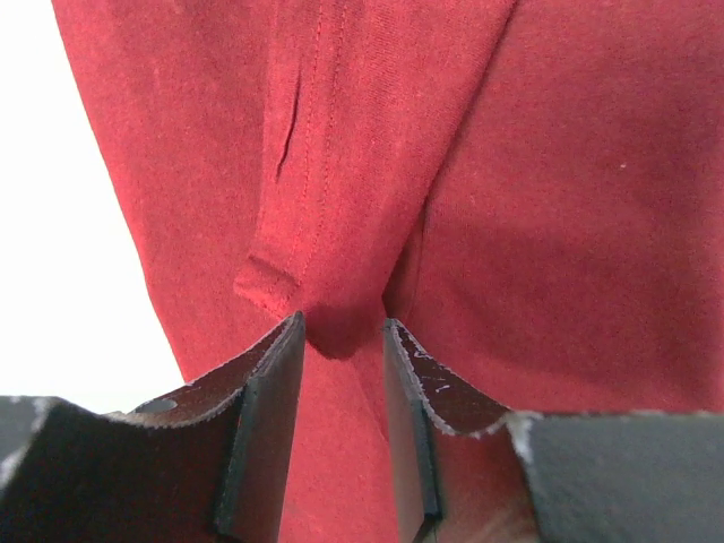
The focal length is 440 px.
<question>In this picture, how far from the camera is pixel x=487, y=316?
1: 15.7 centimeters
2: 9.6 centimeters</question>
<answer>1</answer>
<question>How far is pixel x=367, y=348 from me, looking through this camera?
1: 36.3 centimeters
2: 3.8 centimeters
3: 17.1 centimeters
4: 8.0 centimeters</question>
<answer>3</answer>
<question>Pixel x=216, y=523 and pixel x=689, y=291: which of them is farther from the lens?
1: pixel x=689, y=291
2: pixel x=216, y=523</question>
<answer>1</answer>
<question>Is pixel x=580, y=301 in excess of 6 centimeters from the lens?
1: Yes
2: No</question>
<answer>1</answer>
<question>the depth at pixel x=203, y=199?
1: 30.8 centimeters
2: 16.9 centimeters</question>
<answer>2</answer>
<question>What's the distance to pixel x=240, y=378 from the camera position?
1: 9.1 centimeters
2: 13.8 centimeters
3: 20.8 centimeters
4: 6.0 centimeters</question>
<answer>1</answer>
